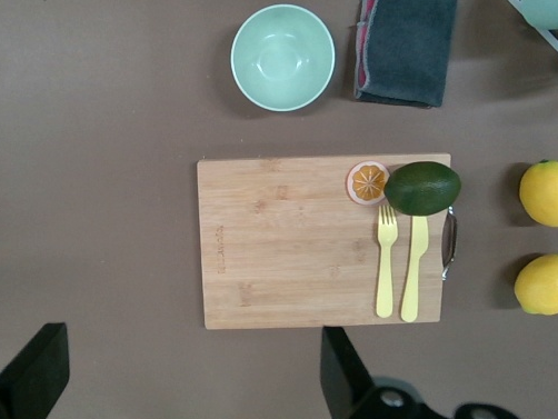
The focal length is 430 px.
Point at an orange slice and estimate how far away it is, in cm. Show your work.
Pixel: (366, 180)
Edge pixels: (367, 161), (367, 205)
Apparent size = 205 − 161 = 44 px
True size ≈ 5.7 cm
Distance from the camera = focal length × true size / apparent size = 430 × 5.7 / 44 = 55.7 cm
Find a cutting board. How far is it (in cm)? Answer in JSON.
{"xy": [289, 249], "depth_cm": 58.1}
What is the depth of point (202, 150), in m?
0.572
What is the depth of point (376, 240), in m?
0.575
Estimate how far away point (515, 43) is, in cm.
54.2
